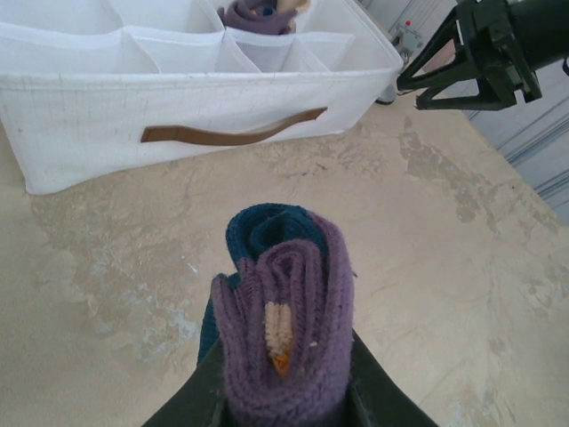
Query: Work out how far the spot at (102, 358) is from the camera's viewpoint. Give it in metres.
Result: Looks like 0.209 metres.
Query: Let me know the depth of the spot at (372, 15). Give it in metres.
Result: About 0.699 metres from the camera.
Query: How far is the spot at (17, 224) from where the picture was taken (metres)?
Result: Around 0.227 metres.
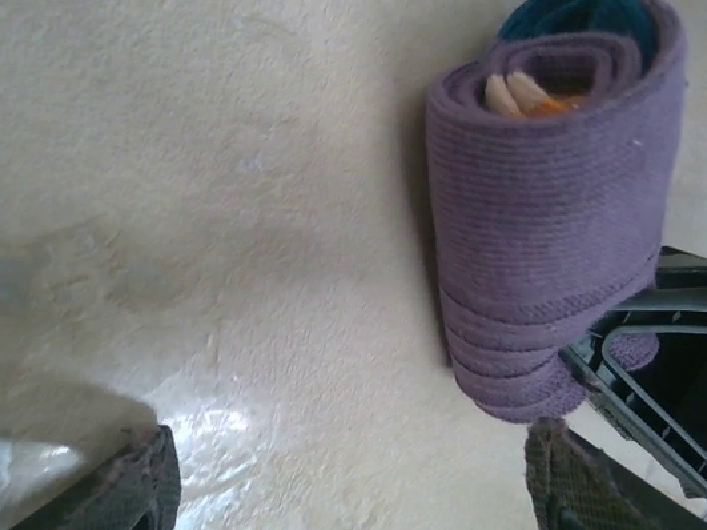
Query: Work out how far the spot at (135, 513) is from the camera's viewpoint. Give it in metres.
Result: Looks like 0.078 metres.
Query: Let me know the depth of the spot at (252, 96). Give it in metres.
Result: About 0.094 metres from the camera.
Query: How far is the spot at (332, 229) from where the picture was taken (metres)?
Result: Around 0.114 metres.
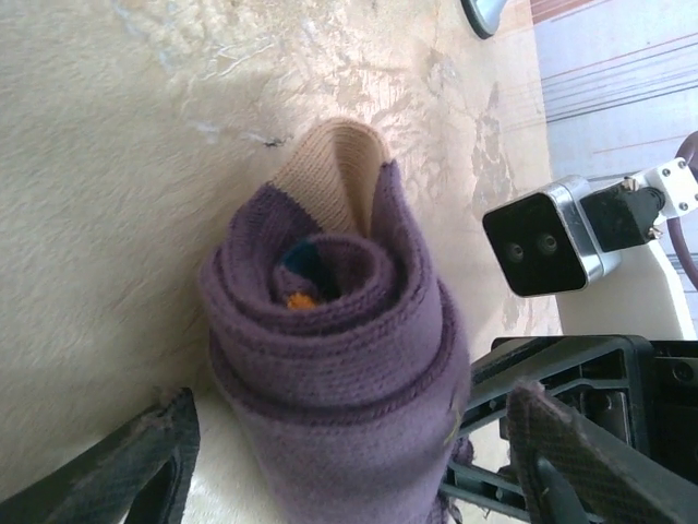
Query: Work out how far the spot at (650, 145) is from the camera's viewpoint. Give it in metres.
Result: Looks like 0.434 metres.
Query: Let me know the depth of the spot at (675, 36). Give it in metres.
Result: About 0.399 metres from the camera.
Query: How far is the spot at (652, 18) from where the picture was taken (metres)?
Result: Around 0.404 metres.
